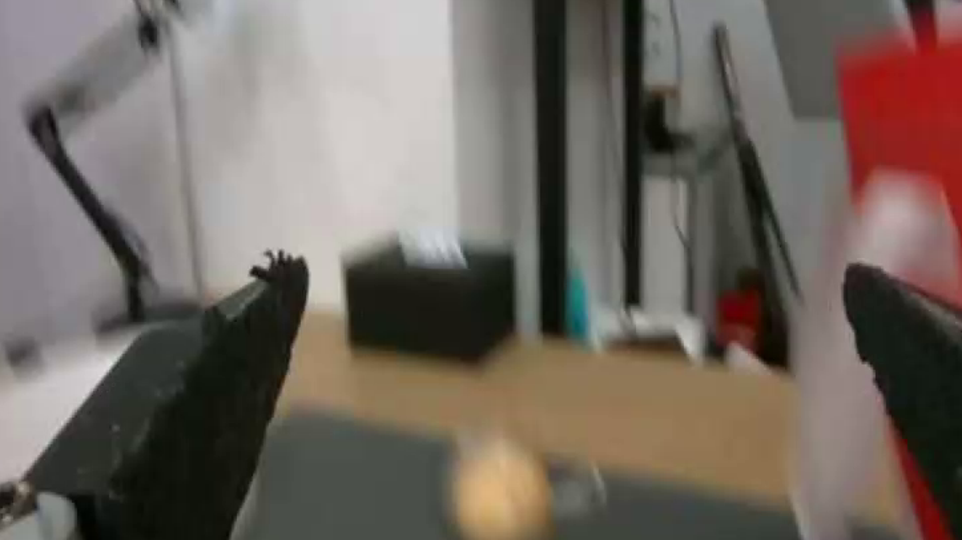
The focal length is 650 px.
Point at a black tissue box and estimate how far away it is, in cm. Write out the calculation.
Location: (406, 307)
Edge pixels: (346, 293), (514, 308)
Size in the image = sqrt((514 - 346)^2 + (308 - 293)^2) = 169 px
Actual size ≈ 22.3 cm
Distance = focal length * actual size / size in the image = 650 * 22.3 / 169 = 85.8 cm
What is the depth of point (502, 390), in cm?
76.1
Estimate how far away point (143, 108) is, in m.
1.074
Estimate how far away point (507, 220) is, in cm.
106.3
